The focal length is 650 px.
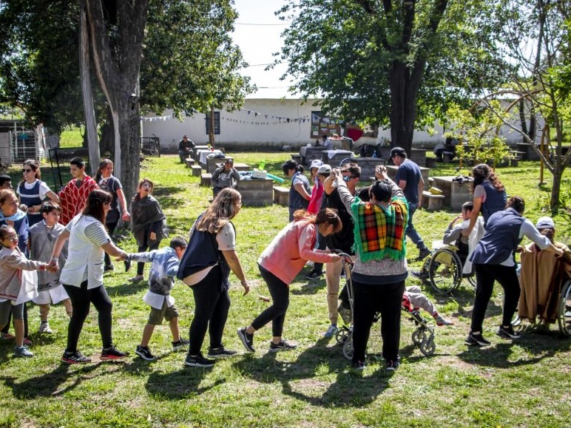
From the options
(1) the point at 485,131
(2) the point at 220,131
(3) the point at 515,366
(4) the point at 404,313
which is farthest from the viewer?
(2) the point at 220,131

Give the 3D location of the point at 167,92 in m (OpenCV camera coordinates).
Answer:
(-3.49, -3.62, 19.21)

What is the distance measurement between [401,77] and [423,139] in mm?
15096

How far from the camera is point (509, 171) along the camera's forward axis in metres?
24.2

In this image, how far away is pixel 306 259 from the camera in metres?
6.01

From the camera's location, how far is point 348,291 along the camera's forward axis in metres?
6.37

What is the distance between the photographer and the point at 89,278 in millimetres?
5750

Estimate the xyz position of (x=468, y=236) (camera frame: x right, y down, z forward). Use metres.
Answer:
(2.33, 0.28, 8.23)

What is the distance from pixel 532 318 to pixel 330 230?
2527 mm

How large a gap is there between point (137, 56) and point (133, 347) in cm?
833

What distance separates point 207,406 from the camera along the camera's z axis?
5162 mm

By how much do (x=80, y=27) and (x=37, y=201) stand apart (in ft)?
19.5

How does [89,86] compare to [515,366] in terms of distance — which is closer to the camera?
[515,366]

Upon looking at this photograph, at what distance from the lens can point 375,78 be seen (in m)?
25.4

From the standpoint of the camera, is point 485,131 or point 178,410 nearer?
point 178,410

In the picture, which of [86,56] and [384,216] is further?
[86,56]

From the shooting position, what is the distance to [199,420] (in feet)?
16.1

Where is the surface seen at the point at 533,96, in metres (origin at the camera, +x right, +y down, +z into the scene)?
(5.89, -2.79, 15.38)

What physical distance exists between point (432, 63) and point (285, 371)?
2048 centimetres

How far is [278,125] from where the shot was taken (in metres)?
38.8

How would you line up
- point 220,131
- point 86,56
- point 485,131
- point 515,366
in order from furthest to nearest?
point 220,131
point 485,131
point 86,56
point 515,366

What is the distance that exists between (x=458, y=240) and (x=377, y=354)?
2.76m

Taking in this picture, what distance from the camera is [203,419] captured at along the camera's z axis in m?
4.93
